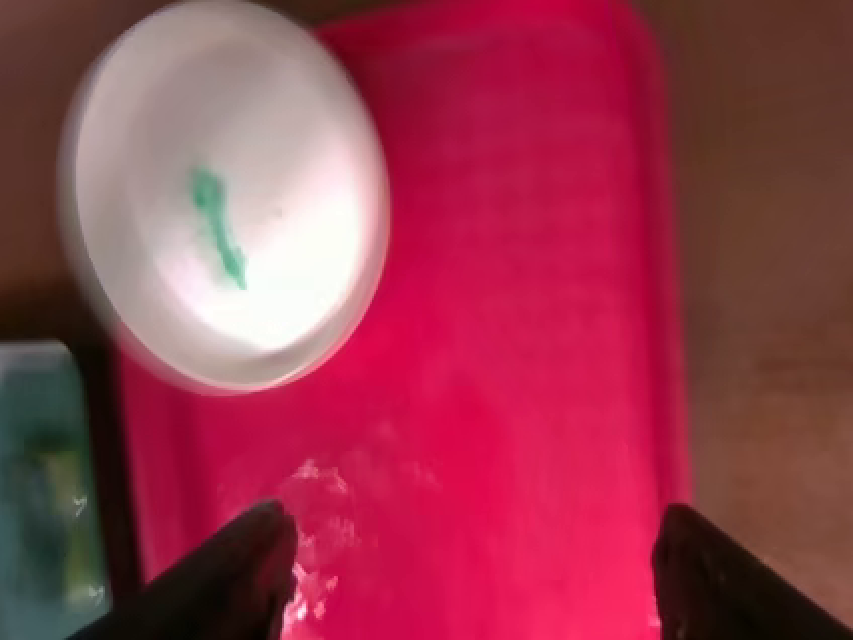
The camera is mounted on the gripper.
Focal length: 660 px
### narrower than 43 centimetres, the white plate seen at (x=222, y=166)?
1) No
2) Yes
2

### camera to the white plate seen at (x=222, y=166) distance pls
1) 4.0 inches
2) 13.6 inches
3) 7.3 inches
2

